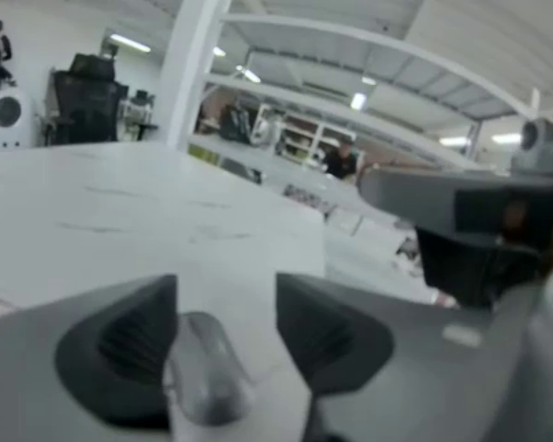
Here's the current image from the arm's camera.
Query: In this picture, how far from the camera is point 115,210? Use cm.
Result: 27.6 cm.
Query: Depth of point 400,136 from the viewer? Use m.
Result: 0.908 m.
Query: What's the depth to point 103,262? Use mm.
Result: 195 mm.
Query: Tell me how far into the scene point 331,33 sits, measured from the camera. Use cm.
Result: 81.7 cm.
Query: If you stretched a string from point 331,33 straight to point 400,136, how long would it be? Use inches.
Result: 24.8 in.
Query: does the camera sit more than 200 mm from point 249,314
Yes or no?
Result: Yes.
